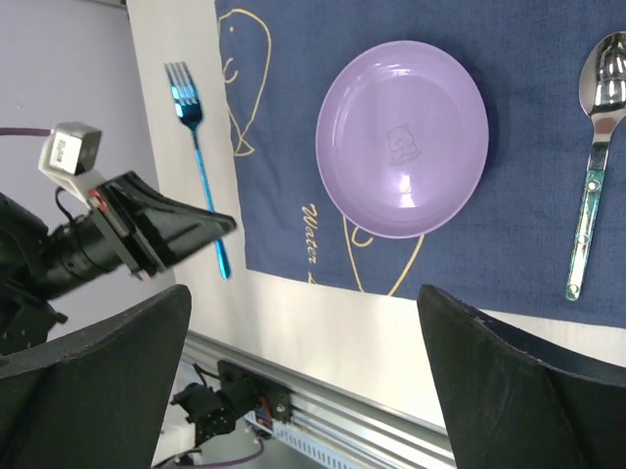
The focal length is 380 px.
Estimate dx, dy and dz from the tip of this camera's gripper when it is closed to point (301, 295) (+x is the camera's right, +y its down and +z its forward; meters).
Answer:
(-0.013, 0.067, 0.427)

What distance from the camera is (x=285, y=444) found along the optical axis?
687mm

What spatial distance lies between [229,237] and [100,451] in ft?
1.938

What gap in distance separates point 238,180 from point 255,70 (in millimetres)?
167

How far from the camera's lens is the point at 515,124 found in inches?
13.31

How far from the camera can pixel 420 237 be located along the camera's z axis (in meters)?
0.425

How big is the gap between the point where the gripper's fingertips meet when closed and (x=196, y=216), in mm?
261

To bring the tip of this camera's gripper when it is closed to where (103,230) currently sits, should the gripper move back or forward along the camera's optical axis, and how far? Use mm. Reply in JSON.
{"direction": "forward", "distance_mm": 208}

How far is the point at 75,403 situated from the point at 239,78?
21.98 inches

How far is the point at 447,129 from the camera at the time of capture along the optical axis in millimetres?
378

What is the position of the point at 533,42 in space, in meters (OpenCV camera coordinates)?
(0.185, -0.164, 0.318)

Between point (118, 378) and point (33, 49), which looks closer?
point (118, 378)

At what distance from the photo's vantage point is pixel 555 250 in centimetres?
34.1

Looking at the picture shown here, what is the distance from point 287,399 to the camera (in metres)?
0.647

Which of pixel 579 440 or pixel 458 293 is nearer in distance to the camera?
pixel 579 440

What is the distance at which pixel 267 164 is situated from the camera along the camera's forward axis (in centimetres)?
56.1

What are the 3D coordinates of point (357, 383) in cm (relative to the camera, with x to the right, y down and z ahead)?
(6.3, 20.7, 54.2)

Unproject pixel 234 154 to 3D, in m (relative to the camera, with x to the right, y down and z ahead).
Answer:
(-0.124, -0.131, 0.606)

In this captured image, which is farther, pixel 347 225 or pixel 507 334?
pixel 347 225

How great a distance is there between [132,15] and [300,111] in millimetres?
477

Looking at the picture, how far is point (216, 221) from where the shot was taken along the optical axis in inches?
15.22

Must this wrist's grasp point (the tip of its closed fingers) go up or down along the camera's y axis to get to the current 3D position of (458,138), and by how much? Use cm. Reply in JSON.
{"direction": "up", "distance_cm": 11.7}

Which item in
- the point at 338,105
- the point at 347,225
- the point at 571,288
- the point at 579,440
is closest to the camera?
the point at 579,440

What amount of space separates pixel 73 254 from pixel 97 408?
0.338 m

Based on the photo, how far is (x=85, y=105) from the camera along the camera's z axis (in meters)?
0.749

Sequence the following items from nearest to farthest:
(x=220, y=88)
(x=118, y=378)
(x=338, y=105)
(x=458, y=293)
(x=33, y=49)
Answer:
(x=118, y=378) → (x=458, y=293) → (x=338, y=105) → (x=220, y=88) → (x=33, y=49)

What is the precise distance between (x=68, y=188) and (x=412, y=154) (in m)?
0.341
